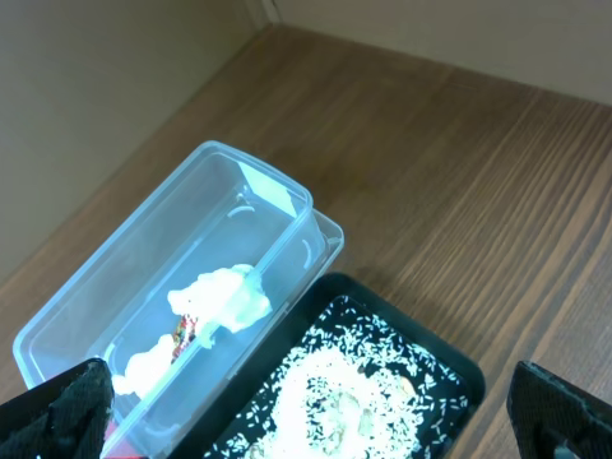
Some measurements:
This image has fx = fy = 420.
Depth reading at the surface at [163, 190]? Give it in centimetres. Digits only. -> 47.5
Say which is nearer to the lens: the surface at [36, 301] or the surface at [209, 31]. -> surface at [36, 301]
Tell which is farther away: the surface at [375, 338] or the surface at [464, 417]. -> surface at [375, 338]
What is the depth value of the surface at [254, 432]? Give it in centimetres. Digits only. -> 40.5
